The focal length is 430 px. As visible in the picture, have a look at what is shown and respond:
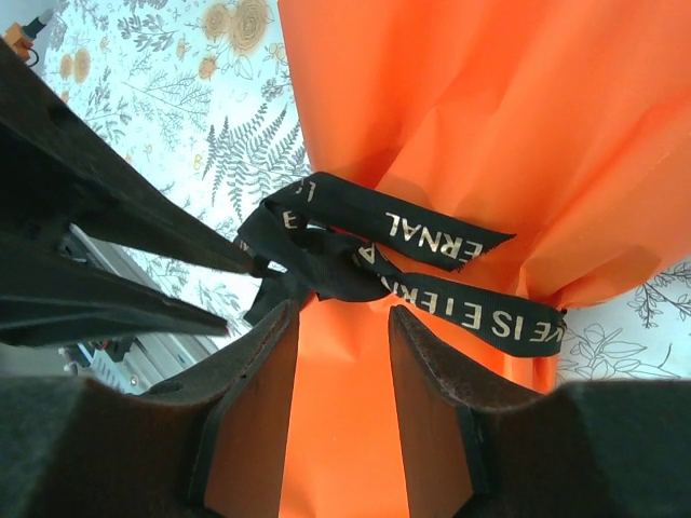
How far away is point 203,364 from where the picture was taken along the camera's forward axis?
91mm

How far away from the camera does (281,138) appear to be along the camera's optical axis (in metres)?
0.323

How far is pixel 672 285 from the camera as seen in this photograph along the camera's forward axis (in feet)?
0.630

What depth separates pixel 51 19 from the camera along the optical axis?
1.764ft

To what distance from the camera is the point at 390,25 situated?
202 mm

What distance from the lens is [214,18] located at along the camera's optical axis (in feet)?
1.189

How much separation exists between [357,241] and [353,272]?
0.053ft

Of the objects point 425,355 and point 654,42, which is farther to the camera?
point 654,42

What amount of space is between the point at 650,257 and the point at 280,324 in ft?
0.427

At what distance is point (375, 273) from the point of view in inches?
7.54

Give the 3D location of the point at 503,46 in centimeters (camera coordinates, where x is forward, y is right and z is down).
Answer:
(18.2, 6.7, -9.1)

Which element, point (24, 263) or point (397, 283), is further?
point (397, 283)

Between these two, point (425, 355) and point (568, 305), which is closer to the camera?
point (425, 355)

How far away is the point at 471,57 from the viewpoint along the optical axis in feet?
0.659

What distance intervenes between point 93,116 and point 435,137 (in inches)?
17.85

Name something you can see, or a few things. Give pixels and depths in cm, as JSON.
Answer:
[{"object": "black ribbon", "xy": [432, 243], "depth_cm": 18.7}]

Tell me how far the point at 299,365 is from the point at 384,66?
156 mm

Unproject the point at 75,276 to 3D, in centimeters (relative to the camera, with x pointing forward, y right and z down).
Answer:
(12.5, -8.1, 0.6)
